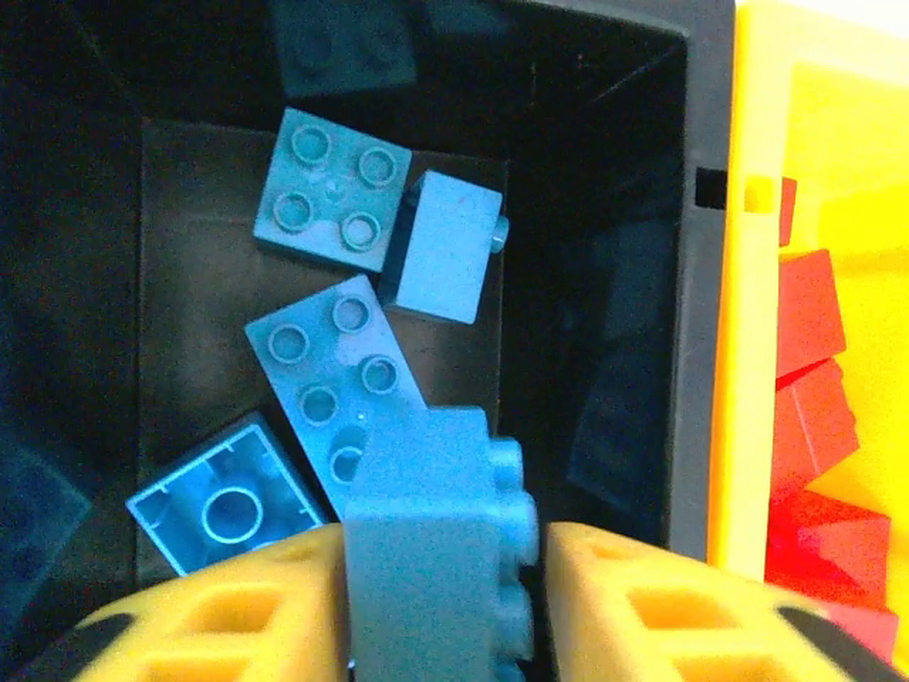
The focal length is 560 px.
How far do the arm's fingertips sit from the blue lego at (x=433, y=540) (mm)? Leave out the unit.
29
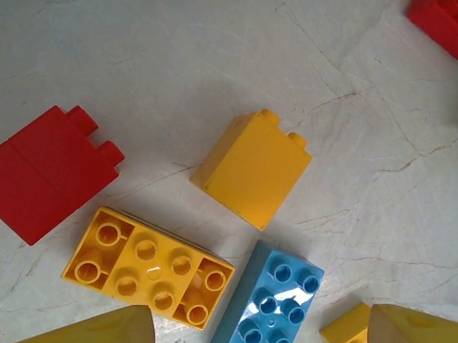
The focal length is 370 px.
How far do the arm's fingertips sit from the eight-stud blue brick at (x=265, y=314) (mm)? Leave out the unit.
75
